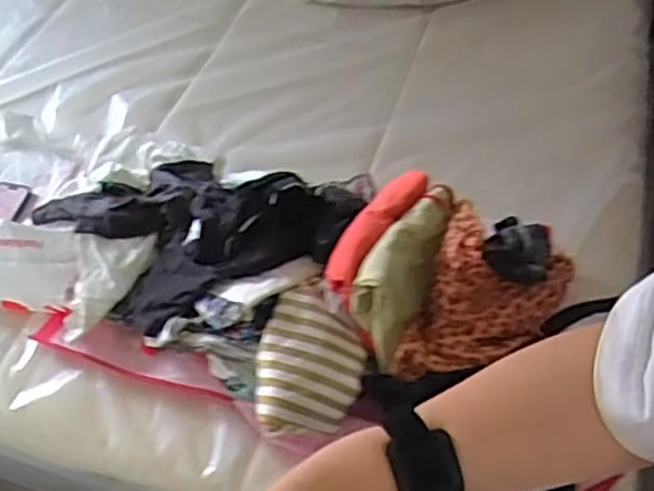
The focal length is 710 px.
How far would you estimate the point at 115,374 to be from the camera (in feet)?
3.450

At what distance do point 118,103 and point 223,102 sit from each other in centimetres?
22.0

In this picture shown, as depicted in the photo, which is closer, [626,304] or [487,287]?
[626,304]

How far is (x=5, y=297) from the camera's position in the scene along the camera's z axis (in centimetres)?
113.1

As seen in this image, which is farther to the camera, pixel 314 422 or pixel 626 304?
pixel 314 422

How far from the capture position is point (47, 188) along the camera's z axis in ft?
4.322

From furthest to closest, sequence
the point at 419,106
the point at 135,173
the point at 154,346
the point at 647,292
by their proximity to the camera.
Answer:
the point at 419,106 > the point at 135,173 > the point at 154,346 > the point at 647,292

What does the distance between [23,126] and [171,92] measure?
304 millimetres

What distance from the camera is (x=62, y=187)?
1.279 m

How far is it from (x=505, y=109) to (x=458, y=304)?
0.666 m

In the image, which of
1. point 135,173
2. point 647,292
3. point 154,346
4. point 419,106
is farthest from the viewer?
point 419,106

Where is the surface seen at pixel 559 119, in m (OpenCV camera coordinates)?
(0.470, -0.257, 1.479)

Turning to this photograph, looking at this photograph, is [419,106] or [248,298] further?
[419,106]

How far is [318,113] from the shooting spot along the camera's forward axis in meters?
1.473

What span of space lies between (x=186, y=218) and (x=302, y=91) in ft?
1.688

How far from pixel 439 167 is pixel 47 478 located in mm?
897

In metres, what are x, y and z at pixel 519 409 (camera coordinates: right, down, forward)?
(0.107, 0.091, 0.412)

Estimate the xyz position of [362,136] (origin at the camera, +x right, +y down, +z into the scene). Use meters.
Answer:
(0.072, -0.226, 1.476)

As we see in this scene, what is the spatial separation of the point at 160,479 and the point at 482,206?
0.734 m

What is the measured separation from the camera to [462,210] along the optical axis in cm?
104.9

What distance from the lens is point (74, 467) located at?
41.97 inches

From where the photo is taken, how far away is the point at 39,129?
4.505ft

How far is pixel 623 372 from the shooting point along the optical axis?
15.26 inches
